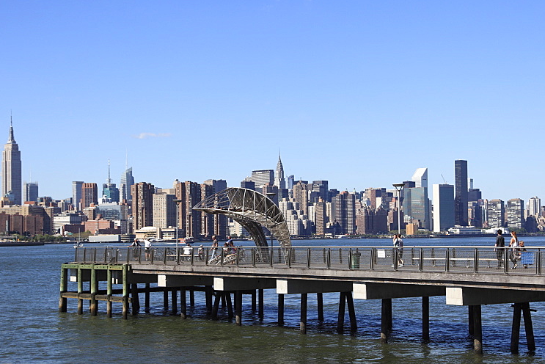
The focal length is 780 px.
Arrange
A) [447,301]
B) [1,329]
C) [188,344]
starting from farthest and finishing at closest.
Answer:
[1,329]
[188,344]
[447,301]

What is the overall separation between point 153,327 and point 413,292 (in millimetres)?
15732

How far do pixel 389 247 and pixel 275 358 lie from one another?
7452 mm

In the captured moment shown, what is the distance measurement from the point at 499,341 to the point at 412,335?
4.34 meters

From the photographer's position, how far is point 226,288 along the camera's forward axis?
129 ft

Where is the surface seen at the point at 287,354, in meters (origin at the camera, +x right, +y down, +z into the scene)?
(0.66, 7.37, 32.97)

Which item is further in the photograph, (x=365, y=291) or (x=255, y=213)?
(x=255, y=213)

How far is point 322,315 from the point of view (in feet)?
146

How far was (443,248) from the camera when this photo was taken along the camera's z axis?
1363 inches

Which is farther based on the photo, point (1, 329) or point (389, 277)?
point (1, 329)

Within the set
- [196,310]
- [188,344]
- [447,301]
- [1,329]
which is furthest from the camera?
[196,310]

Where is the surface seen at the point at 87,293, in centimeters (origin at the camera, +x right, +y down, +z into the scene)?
(-1150, 693, 4852)

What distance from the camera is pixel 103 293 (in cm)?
5232

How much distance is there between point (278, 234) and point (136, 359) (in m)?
22.4

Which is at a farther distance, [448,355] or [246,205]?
[246,205]

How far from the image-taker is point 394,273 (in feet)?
104

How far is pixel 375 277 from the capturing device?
106ft

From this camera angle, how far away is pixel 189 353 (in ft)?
111

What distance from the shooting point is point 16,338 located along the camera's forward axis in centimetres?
4052

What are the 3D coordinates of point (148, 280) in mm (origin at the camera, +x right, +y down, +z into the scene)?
(-7250, 5780, 45543)

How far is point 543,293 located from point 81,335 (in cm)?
2283

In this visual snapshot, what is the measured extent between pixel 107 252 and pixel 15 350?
12.3m

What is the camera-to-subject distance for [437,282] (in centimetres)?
2988
